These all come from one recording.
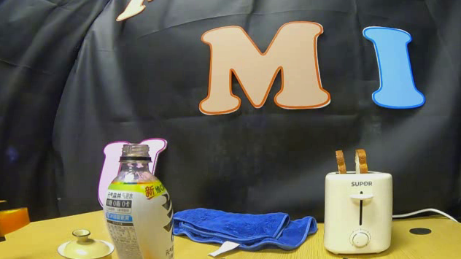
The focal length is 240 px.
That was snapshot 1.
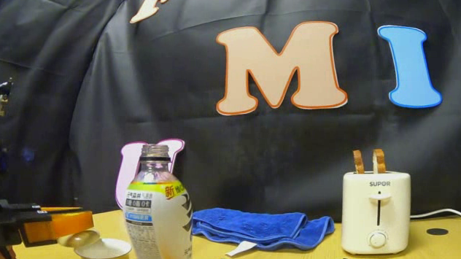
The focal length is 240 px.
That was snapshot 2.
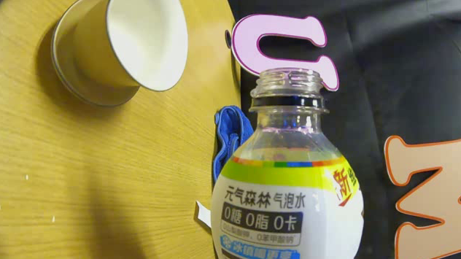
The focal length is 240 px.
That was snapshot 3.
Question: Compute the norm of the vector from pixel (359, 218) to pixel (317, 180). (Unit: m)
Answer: About 0.03 metres.

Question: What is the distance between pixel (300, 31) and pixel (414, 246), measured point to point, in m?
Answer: About 0.78 metres.

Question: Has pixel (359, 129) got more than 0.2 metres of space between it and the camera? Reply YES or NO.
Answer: YES.

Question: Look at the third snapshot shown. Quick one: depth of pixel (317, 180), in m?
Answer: About 0.07 metres.

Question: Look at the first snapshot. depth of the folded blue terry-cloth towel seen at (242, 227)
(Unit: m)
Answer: About 0.52 metres.

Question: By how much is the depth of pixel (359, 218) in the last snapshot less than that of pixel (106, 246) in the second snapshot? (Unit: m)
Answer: 0.21 metres.

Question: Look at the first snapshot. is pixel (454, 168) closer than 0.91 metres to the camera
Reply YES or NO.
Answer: YES.

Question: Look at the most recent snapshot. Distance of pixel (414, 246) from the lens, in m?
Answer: About 0.36 metres.

